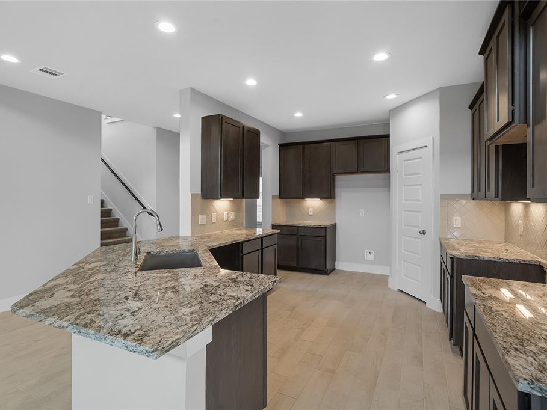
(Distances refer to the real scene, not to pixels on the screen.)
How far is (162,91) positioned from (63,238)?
8.19ft

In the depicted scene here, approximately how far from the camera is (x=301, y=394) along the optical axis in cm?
207

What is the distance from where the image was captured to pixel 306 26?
2.32 m

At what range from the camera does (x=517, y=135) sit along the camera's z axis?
6.10 feet

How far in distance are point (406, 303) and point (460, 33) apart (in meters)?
3.04

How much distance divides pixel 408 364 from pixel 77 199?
4.64 metres

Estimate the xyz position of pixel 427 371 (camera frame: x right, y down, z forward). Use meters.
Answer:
(1.21, 1.31, 2.31)

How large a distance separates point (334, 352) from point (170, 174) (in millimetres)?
5038

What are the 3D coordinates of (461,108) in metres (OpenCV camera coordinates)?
(2.22, -1.14, 3.46)

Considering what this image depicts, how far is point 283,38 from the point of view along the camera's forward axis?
250 cm

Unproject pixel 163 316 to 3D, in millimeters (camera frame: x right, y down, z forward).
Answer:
(-402, 411, 1094)

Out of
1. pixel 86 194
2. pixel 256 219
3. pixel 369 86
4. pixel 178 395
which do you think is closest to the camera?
pixel 178 395

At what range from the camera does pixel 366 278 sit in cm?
507

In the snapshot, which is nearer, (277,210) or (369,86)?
(369,86)

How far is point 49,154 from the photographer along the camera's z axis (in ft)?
13.2

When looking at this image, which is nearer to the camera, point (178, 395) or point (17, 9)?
point (178, 395)

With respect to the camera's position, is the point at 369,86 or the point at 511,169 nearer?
the point at 511,169

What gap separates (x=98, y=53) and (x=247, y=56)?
1.38 meters

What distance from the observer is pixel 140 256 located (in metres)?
2.30

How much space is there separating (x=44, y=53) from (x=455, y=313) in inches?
173

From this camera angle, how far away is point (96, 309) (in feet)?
3.79

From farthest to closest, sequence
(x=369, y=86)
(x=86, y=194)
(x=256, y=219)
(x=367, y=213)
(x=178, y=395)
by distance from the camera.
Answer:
(x=256, y=219) > (x=367, y=213) > (x=86, y=194) > (x=369, y=86) > (x=178, y=395)

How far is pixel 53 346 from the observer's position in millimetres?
2762
